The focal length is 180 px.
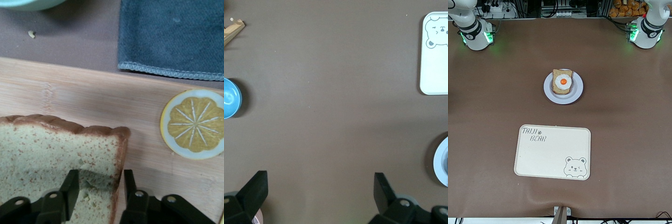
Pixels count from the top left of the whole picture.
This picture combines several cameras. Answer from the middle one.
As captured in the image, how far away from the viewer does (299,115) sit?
2.056ft

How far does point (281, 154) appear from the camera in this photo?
642 millimetres

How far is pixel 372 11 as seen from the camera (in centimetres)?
59.2

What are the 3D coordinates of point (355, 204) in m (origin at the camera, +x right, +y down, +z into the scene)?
(0.074, 0.347, 0.674)

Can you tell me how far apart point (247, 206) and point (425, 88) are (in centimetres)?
64.3

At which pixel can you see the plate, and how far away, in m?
(441, 161), 0.642 m

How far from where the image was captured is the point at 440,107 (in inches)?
25.17

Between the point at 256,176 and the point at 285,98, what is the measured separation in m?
0.504

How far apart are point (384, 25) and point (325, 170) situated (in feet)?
1.764

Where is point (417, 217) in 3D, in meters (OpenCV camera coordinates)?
(0.045, 0.058, 0.098)

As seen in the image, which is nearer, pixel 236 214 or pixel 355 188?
pixel 236 214

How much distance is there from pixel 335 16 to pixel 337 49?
0.107m

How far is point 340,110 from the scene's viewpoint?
2.064ft

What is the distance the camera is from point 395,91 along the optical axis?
24.70 inches

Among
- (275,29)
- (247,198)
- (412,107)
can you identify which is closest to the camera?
(247,198)

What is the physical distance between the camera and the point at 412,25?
602 millimetres

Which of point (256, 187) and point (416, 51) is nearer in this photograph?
point (256, 187)

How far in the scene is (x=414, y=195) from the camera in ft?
2.221
